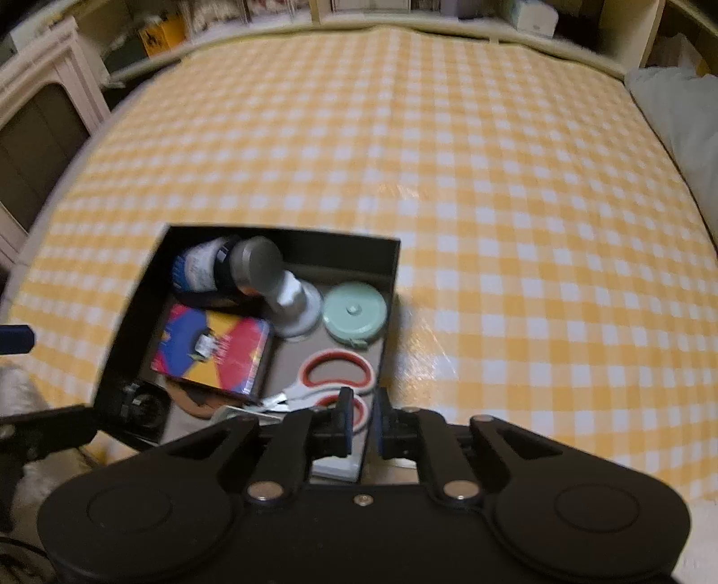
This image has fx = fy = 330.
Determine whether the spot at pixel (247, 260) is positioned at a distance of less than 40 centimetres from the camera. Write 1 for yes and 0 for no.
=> 1
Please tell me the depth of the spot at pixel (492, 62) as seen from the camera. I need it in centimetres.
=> 42.0 centimetres from the camera.
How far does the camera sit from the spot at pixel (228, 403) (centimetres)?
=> The spot at pixel (228, 403) sits about 22.8 centimetres away.
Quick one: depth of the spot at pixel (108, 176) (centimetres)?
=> Its depth is about 36.2 centimetres.
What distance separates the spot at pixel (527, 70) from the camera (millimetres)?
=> Around 408 millimetres.
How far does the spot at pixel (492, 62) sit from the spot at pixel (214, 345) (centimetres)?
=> Best guess: 58.6 centimetres.
